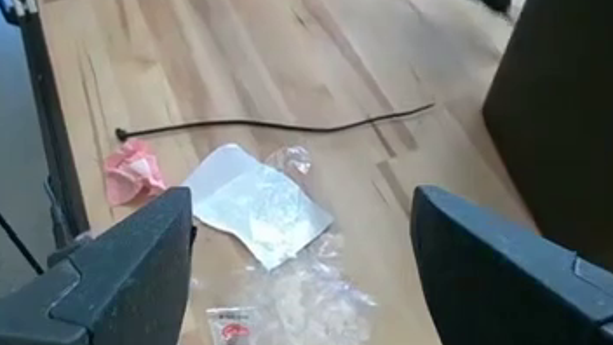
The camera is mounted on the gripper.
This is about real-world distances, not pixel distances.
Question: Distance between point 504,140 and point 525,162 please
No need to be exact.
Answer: Roughly 3cm in a straight line.

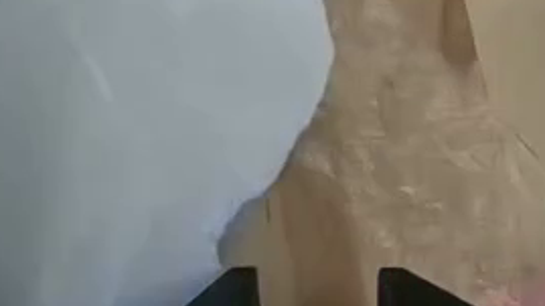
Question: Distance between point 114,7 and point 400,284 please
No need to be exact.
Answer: Roughly 7cm in a straight line.

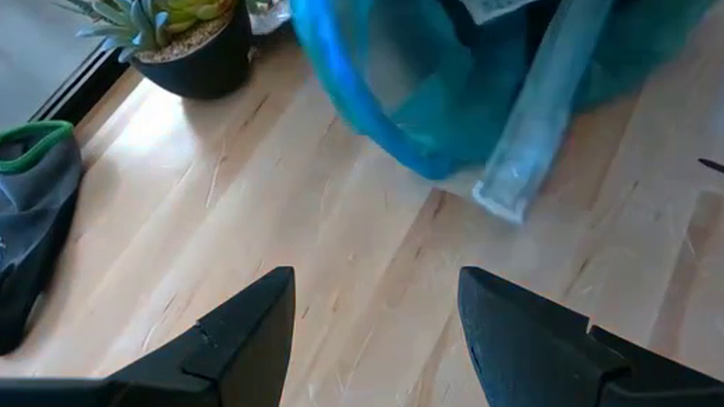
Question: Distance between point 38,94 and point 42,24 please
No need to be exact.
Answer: Roughly 52cm in a straight line.

